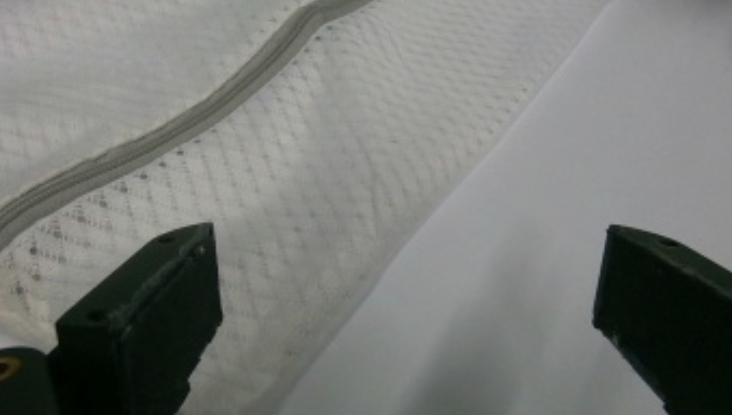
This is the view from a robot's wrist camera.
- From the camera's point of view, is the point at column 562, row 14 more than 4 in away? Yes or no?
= Yes.
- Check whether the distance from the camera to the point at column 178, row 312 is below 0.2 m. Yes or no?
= Yes.
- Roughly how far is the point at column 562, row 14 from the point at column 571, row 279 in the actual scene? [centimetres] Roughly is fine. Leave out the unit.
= 13
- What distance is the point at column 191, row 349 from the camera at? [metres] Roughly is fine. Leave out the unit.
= 0.08
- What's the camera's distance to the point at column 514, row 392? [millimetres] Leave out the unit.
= 123
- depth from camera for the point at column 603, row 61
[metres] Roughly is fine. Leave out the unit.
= 0.20
